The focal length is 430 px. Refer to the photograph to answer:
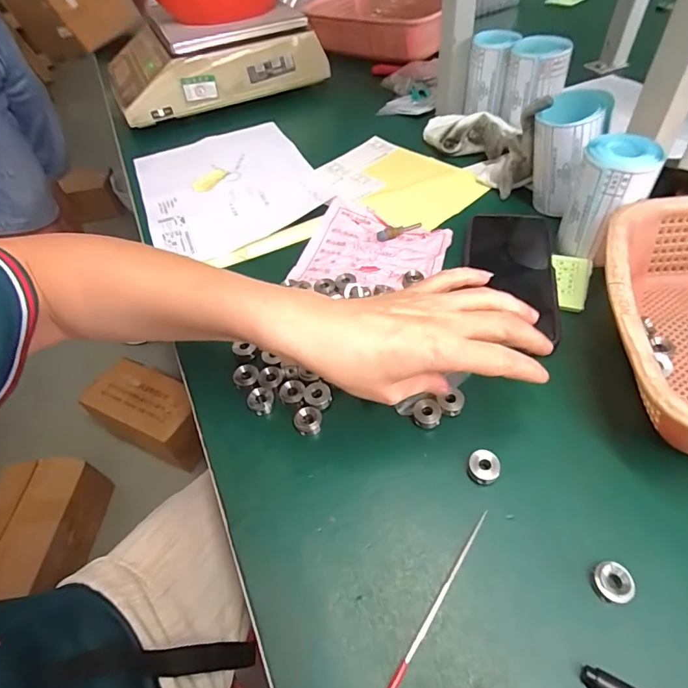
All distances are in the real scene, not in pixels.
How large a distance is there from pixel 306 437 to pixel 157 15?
27.73 inches

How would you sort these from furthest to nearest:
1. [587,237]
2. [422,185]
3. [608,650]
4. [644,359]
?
[422,185]
[587,237]
[644,359]
[608,650]

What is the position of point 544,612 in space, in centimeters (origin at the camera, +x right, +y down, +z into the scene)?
(11.0, 14.5, 23.3)

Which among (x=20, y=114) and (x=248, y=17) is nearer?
(x=248, y=17)

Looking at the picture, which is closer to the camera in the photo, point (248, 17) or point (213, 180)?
point (213, 180)

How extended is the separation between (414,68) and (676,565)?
74.5 cm

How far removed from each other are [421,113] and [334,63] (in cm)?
28.0

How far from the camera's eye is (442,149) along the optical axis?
21.21 inches

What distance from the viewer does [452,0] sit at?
0.486 m

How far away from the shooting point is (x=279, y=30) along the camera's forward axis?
2.066 feet

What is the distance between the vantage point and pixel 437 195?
1.646 feet

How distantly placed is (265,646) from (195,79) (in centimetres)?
68.5

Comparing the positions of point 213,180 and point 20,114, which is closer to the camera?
point 213,180

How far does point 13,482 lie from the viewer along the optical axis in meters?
0.907

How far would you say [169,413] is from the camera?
3.327ft

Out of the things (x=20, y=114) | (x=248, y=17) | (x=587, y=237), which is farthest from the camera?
(x=20, y=114)

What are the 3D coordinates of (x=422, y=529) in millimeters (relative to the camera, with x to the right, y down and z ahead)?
(49, 113, 264)

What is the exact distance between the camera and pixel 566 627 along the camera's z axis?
0.227 m

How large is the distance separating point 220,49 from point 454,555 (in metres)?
0.696

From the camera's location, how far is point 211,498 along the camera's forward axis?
53.7cm

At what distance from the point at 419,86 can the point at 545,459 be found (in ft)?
1.987

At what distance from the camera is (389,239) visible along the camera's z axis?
0.444 m

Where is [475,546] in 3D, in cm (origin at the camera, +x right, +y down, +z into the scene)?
(7.9, 11.9, 25.5)
